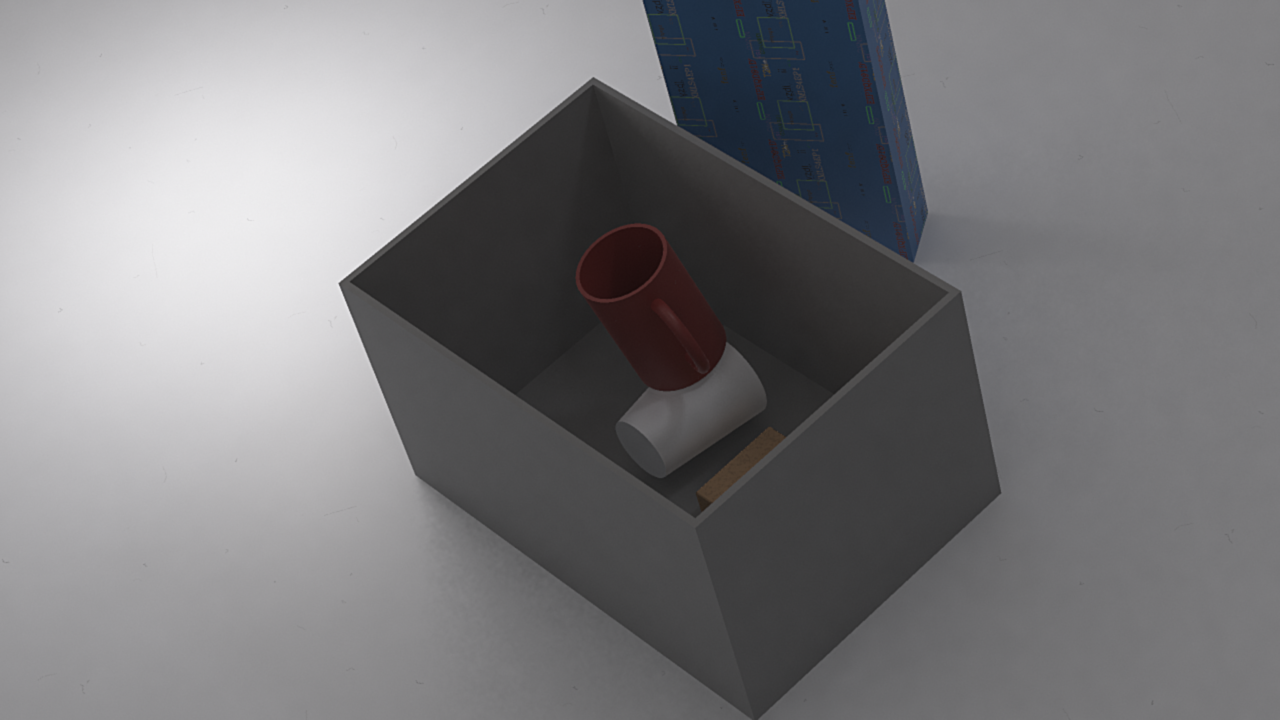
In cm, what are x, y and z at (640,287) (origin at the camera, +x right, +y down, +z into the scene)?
(0.0, -5.2, 235.2)

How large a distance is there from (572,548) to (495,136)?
531 millimetres

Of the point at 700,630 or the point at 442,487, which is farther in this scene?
the point at 442,487

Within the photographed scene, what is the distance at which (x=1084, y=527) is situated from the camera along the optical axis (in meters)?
2.363

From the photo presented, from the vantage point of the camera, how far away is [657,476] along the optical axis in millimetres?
2450

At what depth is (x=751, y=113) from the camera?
98.13 inches

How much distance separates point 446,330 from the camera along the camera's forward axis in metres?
2.473

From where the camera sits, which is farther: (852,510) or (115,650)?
(115,650)

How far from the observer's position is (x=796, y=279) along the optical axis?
7.919 feet

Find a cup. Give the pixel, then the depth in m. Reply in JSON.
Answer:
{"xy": [691, 415], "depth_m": 2.425}

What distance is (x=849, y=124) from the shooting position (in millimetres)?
2473

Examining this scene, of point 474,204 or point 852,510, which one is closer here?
point 852,510

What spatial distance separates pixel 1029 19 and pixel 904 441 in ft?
1.929

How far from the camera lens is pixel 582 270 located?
2.394 metres

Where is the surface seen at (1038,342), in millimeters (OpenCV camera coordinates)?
(304, -13, 2491)

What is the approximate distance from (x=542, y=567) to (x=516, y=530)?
0.117ft

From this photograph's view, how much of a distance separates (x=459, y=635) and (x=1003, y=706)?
0.415 m

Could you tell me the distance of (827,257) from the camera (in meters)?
2.351
